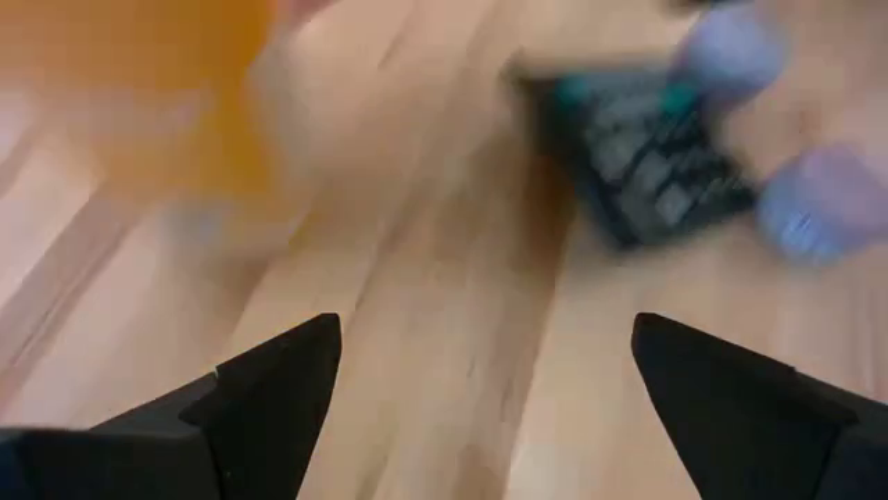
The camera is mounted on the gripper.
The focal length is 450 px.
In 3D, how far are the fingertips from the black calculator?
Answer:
Around 19.1 cm to the black calculator.
